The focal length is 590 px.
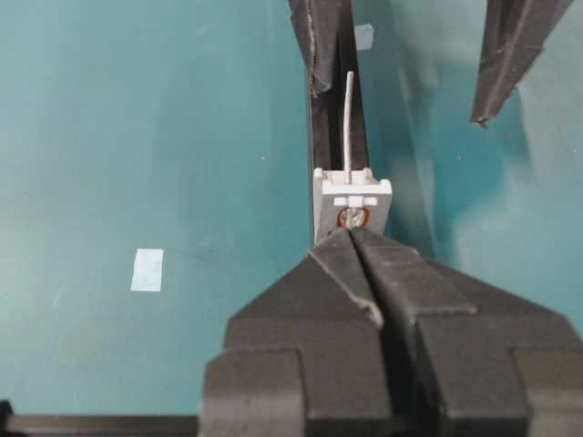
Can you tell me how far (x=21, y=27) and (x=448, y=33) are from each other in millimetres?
216

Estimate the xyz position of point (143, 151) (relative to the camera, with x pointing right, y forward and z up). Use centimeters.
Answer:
(-6.2, 25.3, 3.2)

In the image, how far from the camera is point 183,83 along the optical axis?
0.277 meters

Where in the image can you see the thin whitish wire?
[347, 118]

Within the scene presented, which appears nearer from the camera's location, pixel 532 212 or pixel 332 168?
pixel 332 168

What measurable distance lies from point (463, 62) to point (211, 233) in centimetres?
15.2

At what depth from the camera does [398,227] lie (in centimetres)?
23.2

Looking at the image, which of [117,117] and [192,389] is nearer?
[192,389]

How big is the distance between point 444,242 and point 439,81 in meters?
0.091

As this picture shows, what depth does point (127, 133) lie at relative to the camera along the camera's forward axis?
0.851ft

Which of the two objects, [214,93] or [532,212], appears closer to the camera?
[532,212]

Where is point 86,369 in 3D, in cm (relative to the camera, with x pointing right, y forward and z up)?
(-6.8, 19.9, -4.8)

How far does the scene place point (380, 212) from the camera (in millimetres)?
176

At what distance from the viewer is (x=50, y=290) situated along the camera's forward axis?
216 millimetres

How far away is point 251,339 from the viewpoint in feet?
0.264

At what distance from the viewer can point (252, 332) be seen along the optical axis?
0.082 meters

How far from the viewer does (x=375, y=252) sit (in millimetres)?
126
